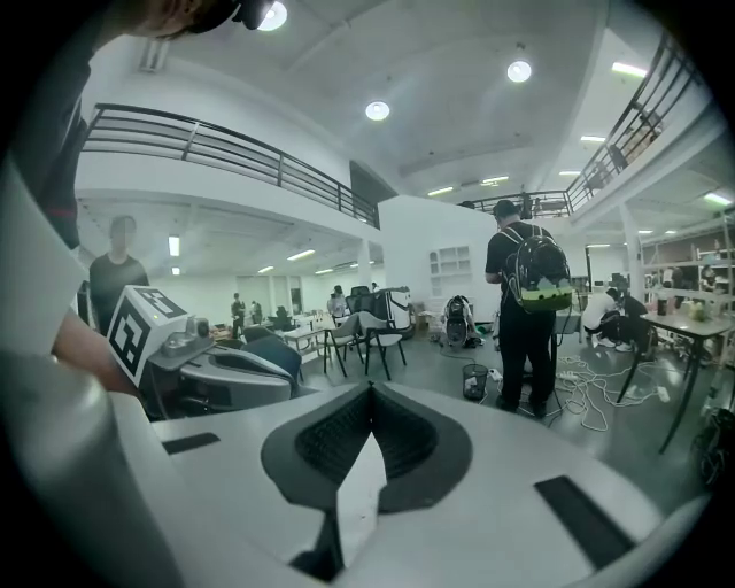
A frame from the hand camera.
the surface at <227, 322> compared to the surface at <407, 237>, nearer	surface at <407, 237>
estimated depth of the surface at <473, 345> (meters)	3.14
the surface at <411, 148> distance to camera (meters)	5.63
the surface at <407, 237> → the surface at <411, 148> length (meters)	4.17
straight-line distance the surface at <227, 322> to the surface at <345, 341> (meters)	6.37
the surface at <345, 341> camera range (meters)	2.76
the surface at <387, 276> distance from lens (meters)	5.45
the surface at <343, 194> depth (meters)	4.50
